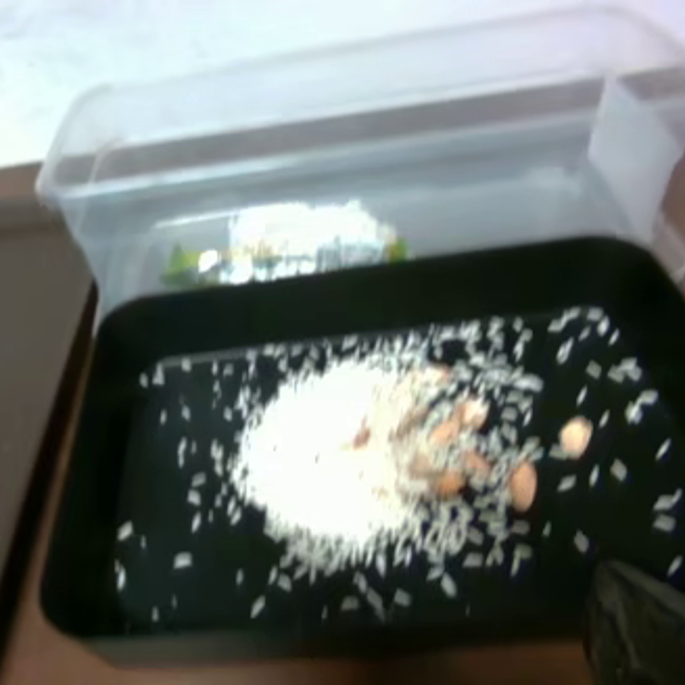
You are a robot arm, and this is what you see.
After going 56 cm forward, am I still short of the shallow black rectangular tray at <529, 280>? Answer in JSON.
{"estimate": false}

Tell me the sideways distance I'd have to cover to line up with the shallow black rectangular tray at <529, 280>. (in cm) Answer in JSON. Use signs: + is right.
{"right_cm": 14.3}

